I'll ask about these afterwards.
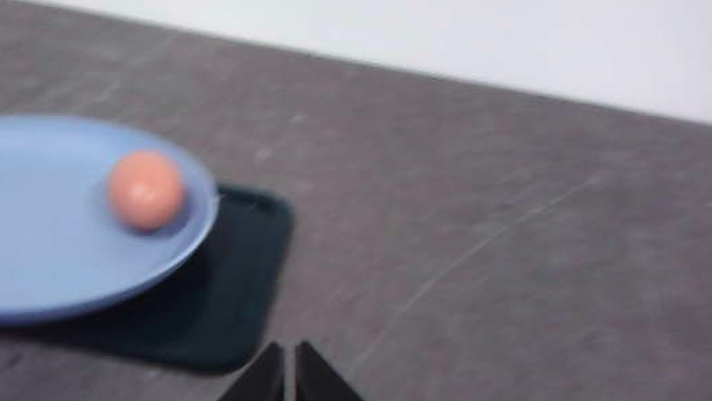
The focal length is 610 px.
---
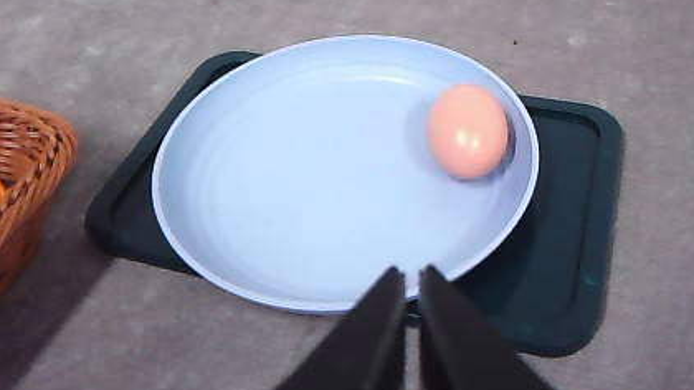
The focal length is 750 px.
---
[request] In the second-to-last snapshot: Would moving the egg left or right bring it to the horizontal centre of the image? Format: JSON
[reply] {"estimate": "right"}
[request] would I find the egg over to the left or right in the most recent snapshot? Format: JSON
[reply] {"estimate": "right"}
